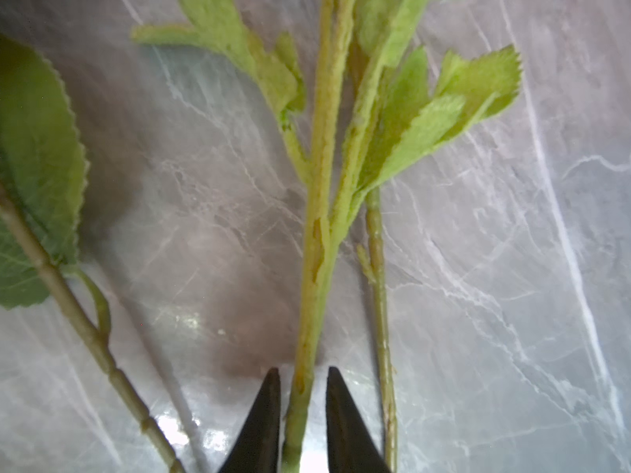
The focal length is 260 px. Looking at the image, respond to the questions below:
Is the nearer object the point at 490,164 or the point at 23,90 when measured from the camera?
the point at 23,90

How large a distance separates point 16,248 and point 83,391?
5.3 cm

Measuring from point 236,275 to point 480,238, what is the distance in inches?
3.98

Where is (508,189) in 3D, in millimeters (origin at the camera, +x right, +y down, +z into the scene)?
(81, -19, 115)

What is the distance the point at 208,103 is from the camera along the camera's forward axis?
0.09m

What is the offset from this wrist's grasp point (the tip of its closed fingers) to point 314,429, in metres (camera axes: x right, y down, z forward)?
(0.004, 0.022, 0.012)

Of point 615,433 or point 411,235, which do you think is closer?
point 411,235

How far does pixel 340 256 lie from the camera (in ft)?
0.34

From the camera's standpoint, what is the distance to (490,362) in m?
0.12

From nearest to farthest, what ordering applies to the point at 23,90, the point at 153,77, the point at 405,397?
the point at 23,90 < the point at 153,77 < the point at 405,397

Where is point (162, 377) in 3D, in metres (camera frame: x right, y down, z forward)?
(-0.056, 0.048, 0.096)

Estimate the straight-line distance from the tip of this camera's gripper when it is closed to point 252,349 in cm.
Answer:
2.2

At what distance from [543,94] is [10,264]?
0.657 feet

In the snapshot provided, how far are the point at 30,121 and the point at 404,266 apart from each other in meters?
0.12

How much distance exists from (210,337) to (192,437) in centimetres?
3.6

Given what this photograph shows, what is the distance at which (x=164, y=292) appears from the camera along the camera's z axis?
95 mm

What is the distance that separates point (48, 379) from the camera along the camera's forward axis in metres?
0.09

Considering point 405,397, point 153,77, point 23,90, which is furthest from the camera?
point 405,397

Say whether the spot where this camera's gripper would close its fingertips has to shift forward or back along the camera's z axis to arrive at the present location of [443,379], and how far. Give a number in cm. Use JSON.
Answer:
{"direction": "forward", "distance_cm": 2.0}

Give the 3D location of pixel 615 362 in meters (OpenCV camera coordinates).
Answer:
(0.136, 0.053, 0.128)

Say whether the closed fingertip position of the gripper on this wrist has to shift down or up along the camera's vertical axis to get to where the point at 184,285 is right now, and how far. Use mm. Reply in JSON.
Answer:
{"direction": "up", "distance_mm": 32}

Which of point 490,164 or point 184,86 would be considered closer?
point 184,86

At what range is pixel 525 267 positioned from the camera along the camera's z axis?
0.388ft

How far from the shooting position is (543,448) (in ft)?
0.41

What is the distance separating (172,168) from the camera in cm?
9.3

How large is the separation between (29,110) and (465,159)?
0.14 metres

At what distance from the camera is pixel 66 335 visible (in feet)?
0.29
